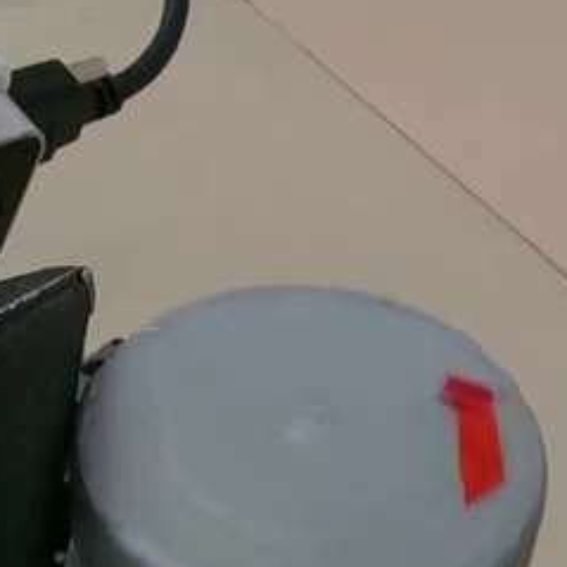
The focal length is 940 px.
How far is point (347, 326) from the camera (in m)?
0.096
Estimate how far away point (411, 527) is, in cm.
8.1
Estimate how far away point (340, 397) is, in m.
0.088
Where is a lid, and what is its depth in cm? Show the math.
Pixel: (304, 454)
Edges: (80, 466), (542, 495)
Size in pixels = sqrt((542 - 80)^2 + (495 - 466)^2) = 463 px
Actual size ≈ 4.3 cm
Depth = focal length * actual size / size in pixels = 940 * 4.3 / 463 = 8.7 cm
